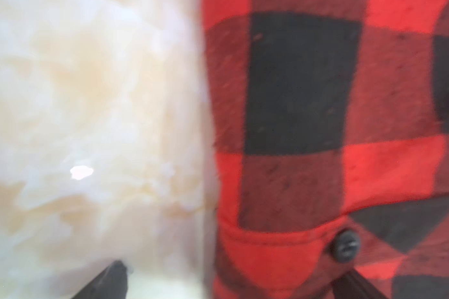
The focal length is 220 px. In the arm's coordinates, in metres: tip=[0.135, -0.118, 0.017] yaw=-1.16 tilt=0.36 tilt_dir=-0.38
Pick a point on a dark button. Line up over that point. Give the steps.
Dark button: at (344, 245)
Going straight down, the gripper lands at: (219, 255)
Error right in the picture ≈ 0.044 m
Error up in the picture ≈ 0.018 m
Picture right, in the arm's axes = (cos(yaw), sin(yaw)) = (cos(-1.16), sin(-1.16)) = (0.399, -0.917)
Picture up, in the arm's axes = (-sin(yaw), cos(yaw)) = (0.917, 0.399)
Move = error right × picture right + error up × picture up = 0.044 × (0.399, -0.917) + 0.018 × (0.917, 0.399) = (0.034, -0.033) m
Goal = tip + move = (0.135, -0.118) + (0.034, -0.033) = (0.169, -0.151) m
Length of the move = √(0.034² + (-0.033)²) = 0.047 m
Lined up to begin with (within 0.02 m)? 0.047 ≥ 0.02, so no
